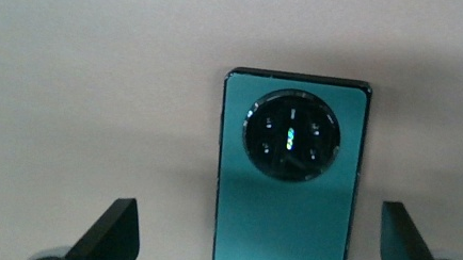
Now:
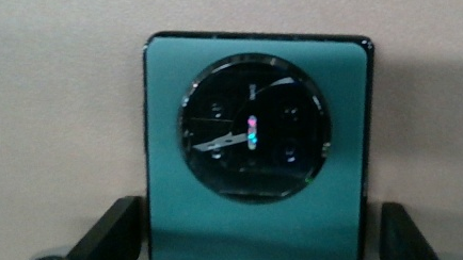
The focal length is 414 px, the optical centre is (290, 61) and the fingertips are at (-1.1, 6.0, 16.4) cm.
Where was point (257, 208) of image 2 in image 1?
[289, 185]
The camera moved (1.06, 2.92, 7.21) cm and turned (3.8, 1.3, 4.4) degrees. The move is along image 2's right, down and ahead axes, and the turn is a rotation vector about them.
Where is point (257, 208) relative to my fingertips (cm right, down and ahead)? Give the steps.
In image 1: (289, 185)
Lens distortion: small
Corrected for the turn = (289, 185) rotated by (-3.8, -1.3, -4.4) degrees = (290, 216)
Disparity in x = 290 - 257 = 33 px
Pixels from centre = 290 - 290 = 0 px
Depth = (focal length * move right - pixels from centre * move ahead) / disparity = (414 * 1.06 - 0 * 7.21) / 33 = (438.84 - 0) / 33 = 438.84 / 33 = 13.3 cm
Right of the camera = (x - centre x) * depth / focal length = (257 - 290) * 13.3 / 414 = -1.1 cm
Down from the camera = (y - centre y) * depth / focal length = (208 - 61) * 13.3 / 414 = 4.7 cm
Offset = (right, down, depth) - fingertips = (-1.1, 4.7, 13.3) - (-1.1, 6.0, 16.4) = (0.0, -1.3, -3.1) cm
Between the fingers? maybe
